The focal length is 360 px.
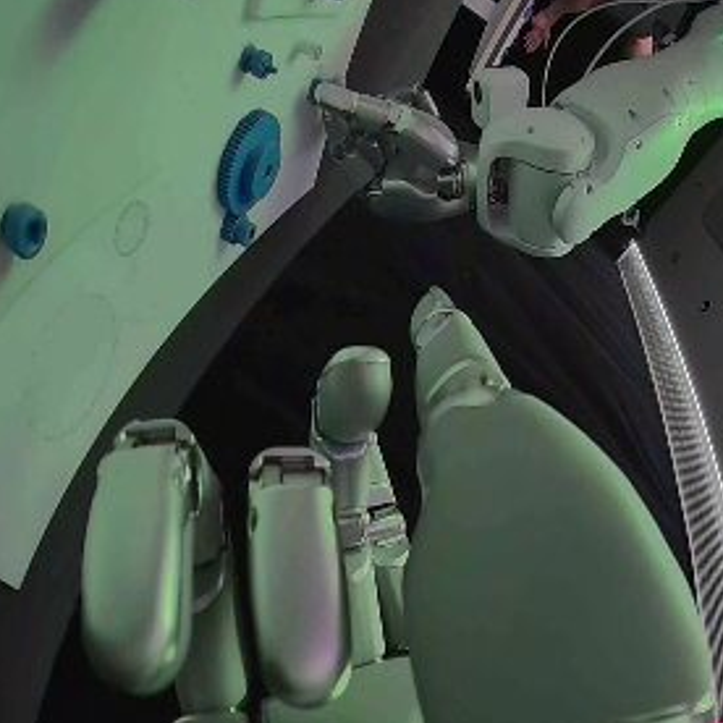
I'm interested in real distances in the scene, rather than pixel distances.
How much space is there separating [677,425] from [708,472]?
0.305m

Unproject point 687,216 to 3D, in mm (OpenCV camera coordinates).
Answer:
(2296, -1014, 1832)

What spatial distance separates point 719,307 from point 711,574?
1251 millimetres

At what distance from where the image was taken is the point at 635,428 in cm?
119.3

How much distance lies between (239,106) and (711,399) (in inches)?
79.95

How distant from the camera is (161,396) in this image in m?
0.281

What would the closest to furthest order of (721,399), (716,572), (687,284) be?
(716,572), (721,399), (687,284)

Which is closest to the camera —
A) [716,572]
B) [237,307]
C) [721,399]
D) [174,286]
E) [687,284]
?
[174,286]

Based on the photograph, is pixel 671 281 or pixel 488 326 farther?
pixel 671 281

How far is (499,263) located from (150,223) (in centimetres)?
131.4

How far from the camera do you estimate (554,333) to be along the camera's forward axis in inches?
48.53

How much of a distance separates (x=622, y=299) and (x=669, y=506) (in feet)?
4.357

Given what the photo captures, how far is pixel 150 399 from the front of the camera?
10.40 inches

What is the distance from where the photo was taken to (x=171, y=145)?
16.7 cm

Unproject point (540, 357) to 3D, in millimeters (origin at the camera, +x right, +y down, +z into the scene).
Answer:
(605, -27, 1105)

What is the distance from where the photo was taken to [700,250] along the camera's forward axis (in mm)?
1596

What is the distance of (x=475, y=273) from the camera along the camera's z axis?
3.856 ft

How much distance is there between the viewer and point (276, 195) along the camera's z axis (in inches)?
12.70

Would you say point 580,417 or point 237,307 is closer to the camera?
point 237,307

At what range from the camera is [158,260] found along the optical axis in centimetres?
20.2

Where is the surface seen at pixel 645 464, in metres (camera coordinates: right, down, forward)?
(1.157, 0.302, 1.105)

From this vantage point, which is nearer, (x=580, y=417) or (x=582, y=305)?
(x=580, y=417)

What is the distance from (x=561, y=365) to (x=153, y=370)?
1.251 metres
